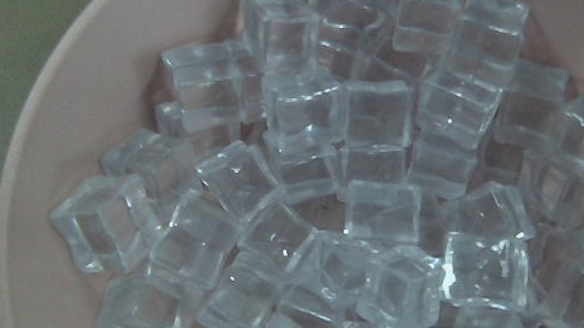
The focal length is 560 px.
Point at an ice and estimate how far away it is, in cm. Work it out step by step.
Position in the image: (107, 221)
Endpoints: (85, 181), (133, 267)
Size in the image = √((133 − 85)² + (267 − 181)²) = 98 px
Physical size ≈ 3.1 cm
Distance = focal length × physical size / size in the image = 560 × 3.1 / 98 = 17.7 cm
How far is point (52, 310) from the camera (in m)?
0.164
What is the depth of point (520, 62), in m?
0.195
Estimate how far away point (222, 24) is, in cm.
19.5
